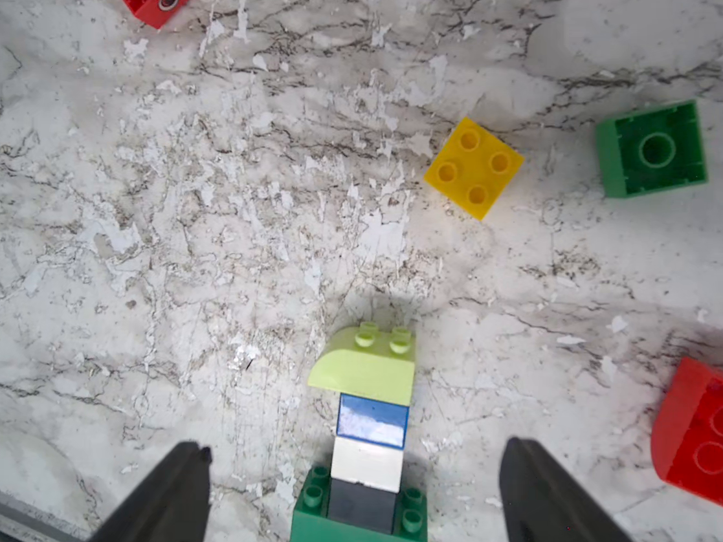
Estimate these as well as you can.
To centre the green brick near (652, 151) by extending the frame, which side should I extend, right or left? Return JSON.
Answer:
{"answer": "right"}
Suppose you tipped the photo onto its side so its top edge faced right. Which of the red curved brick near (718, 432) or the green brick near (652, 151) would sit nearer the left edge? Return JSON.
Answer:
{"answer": "the red curved brick"}
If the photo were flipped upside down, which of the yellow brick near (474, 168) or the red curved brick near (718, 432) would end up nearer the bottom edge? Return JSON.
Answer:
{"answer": "the yellow brick"}
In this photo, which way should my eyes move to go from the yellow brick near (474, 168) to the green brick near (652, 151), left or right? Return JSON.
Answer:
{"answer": "right"}
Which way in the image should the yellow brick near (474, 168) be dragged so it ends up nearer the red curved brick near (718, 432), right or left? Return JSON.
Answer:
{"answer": "right"}
